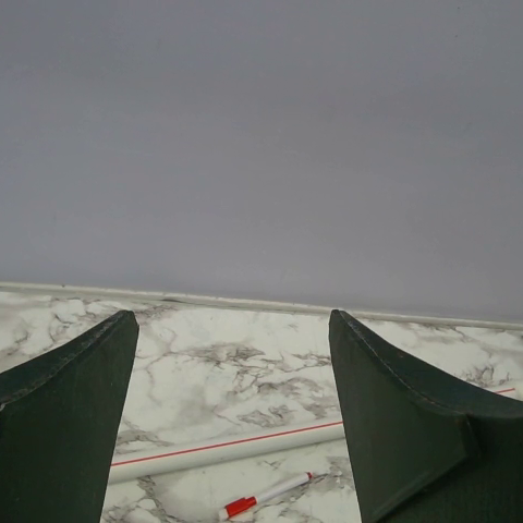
### What's the depth of the red-capped marker at <244, 503> in this frame (centimetres)?
about 44.8 centimetres

